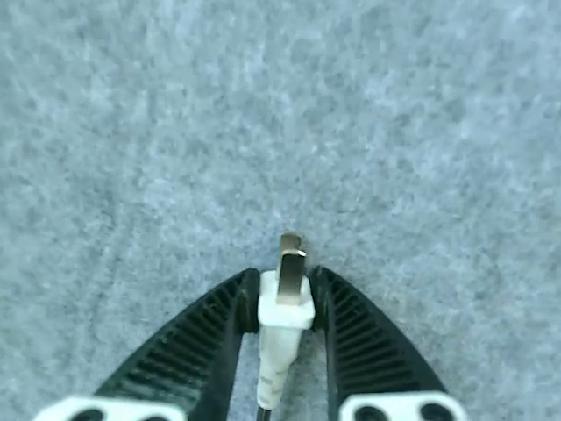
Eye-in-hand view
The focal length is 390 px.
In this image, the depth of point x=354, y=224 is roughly 11.2 cm.
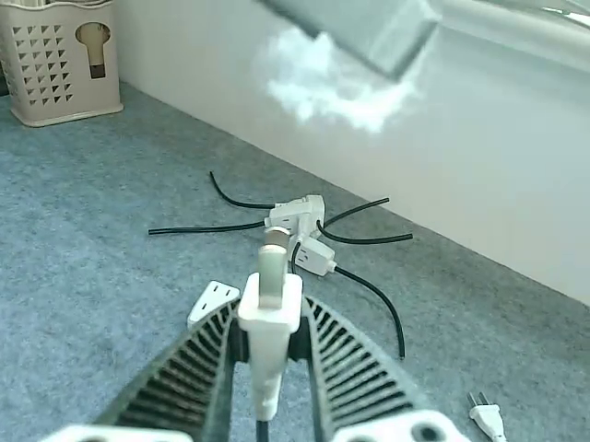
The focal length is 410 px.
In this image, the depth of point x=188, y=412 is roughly 8.2 cm.
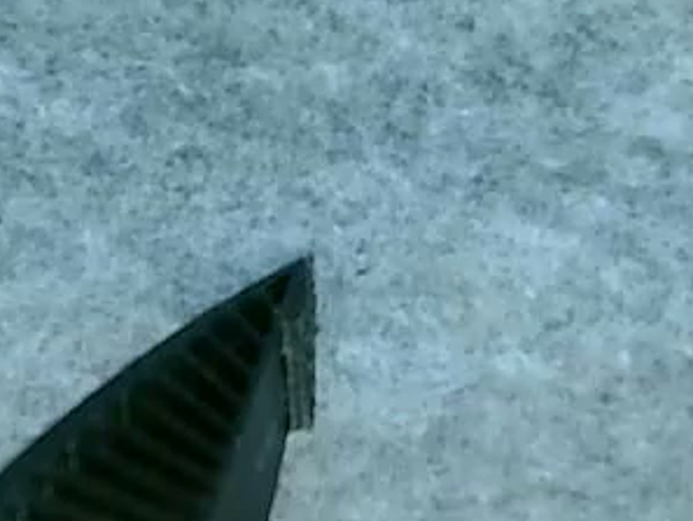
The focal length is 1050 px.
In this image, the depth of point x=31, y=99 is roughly 11.3 cm.
